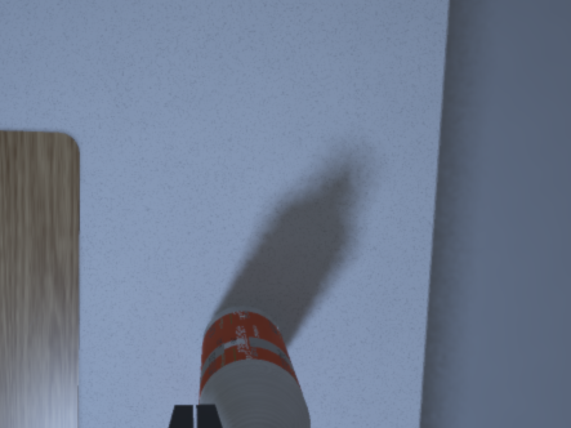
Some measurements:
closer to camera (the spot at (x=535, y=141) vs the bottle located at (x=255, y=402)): the bottle located at (x=255, y=402)
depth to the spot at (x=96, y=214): 42.4 cm
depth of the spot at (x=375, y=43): 43.7 cm
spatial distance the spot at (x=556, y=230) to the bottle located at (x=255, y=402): 97.5 cm
